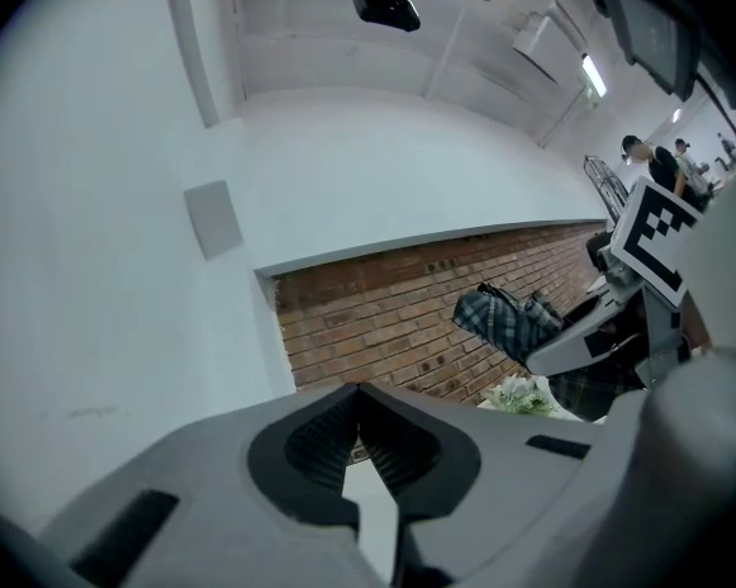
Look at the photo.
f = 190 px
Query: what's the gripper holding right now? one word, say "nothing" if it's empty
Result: Nothing
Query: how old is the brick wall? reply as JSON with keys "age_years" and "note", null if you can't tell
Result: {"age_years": null, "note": "can't tell the wall's age from a photo"}
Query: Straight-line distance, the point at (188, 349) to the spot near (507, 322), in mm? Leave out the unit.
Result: 624
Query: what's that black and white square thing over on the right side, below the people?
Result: It's a white panel with a black and white fiducial-style marker printed on it.
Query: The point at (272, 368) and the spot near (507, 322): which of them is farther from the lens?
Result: point at (272, 368)
